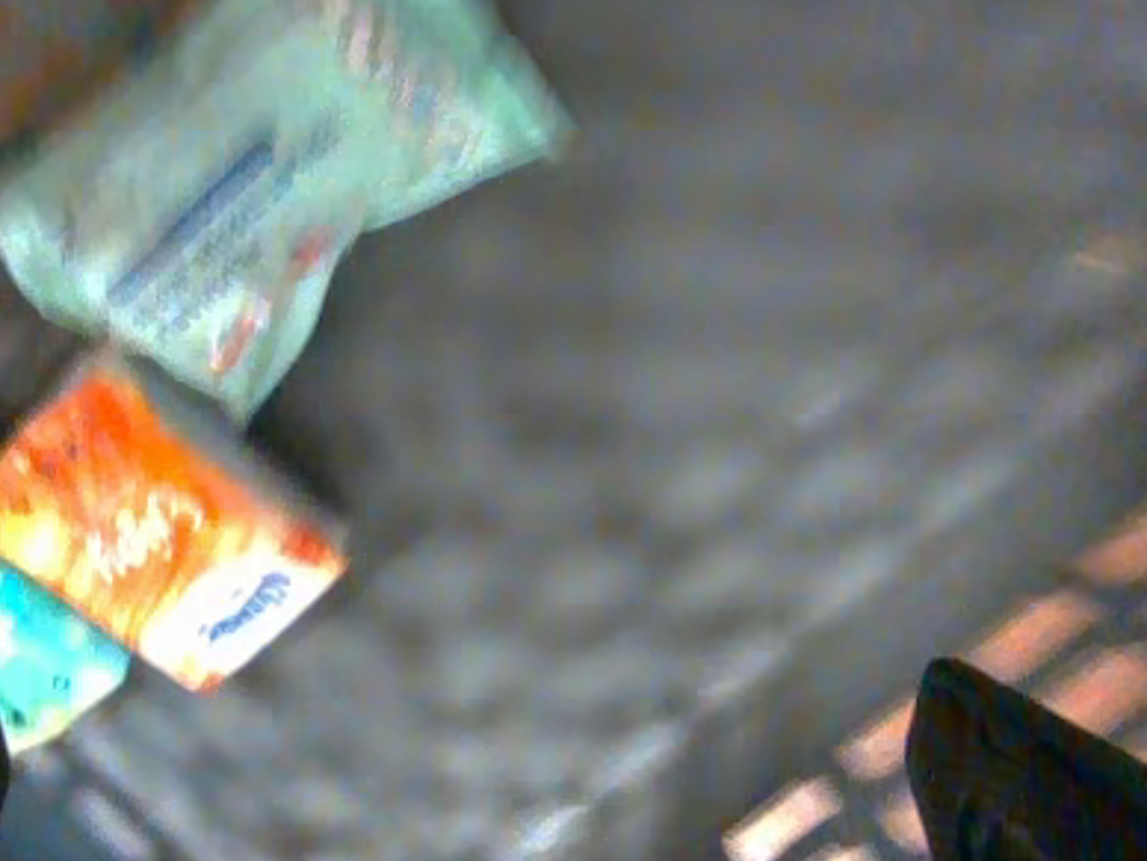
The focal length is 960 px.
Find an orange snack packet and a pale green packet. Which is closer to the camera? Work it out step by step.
Orange snack packet: at (181, 557), depth ≈ 21.7 cm
Pale green packet: at (338, 96), depth ≈ 18.9 cm
Compare the depths: 18.9 < 21.7
Answer: pale green packet
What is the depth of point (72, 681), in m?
0.23
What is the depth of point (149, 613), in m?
0.22
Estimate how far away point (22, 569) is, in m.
0.22
